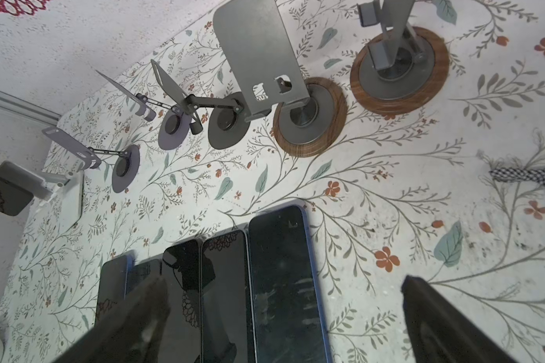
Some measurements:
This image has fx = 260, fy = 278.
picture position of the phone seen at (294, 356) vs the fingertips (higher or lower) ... lower
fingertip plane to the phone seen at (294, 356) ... 6.6 cm
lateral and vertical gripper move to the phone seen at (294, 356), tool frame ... right by 0.7 cm and down by 17.2 cm
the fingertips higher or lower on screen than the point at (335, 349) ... higher
